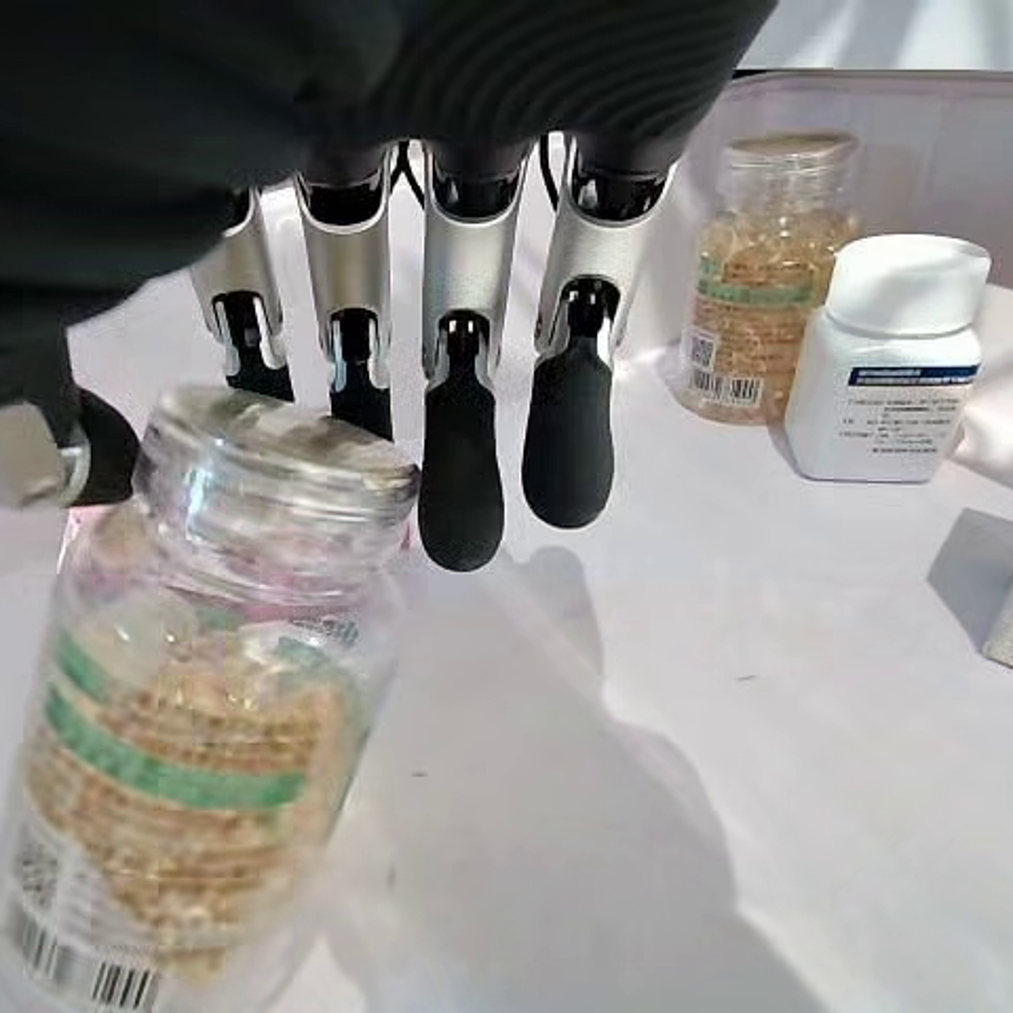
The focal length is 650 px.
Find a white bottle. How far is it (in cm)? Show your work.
Pixel: (885, 359)
Edges: (860, 482), (920, 236)
Size in pixels = sqrt((920 - 860)^2 + (482 - 236)^2) = 253 px
Physical size ≈ 7.4 cm
Depth = focal length * physical size / size in pixels = 650 * 7.4 / 253 = 19.0 cm
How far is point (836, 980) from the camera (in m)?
0.116
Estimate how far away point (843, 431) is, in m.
0.203
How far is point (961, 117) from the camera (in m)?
0.210
